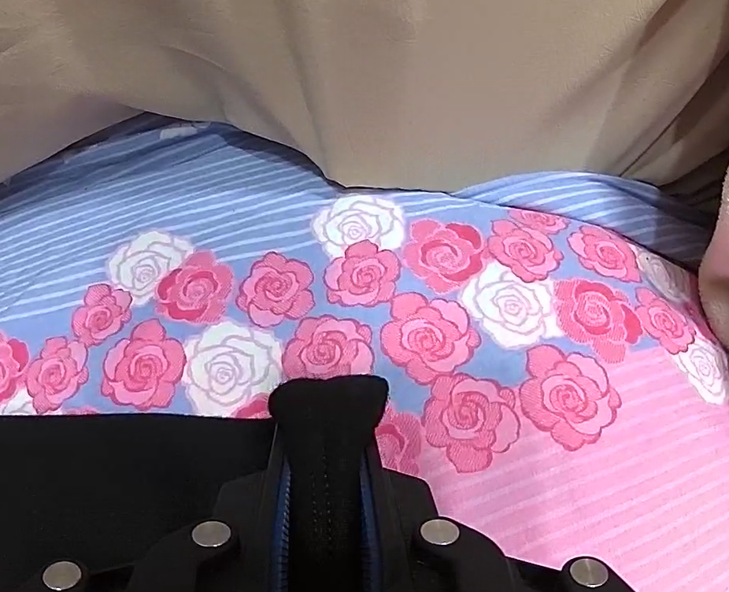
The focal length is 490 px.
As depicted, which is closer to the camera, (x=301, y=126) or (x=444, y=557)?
(x=444, y=557)

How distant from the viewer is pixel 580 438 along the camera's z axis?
0.150 metres

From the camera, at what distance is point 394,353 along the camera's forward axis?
173 millimetres

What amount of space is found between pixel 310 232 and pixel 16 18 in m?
0.153

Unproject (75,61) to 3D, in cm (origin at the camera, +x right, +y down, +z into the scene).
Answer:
(-11.2, -9.6, 15.4)

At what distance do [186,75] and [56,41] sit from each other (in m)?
0.058

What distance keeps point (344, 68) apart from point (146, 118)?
0.118m

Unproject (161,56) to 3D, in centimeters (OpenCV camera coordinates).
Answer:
(-7.9, -9.8, 16.8)

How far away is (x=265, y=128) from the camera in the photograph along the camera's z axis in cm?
20.6

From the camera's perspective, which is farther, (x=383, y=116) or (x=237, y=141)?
(x=237, y=141)

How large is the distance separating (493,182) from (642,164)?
0.301 ft

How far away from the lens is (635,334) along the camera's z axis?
6.87 inches

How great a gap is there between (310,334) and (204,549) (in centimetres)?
11.4

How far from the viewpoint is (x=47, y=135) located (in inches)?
7.39

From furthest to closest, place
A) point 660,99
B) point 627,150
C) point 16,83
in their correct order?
point 627,150 > point 660,99 > point 16,83

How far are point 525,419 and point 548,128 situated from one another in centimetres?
13.1

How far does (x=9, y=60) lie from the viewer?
137 mm

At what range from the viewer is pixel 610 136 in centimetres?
21.5

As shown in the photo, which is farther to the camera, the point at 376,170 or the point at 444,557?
the point at 376,170

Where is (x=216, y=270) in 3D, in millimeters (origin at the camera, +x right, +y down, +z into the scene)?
(-61, -11, 196)

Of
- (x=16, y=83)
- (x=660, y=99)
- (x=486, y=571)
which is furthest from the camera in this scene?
(x=660, y=99)

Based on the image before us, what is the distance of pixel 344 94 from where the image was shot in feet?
0.588

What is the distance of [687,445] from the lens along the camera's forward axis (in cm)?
14.5
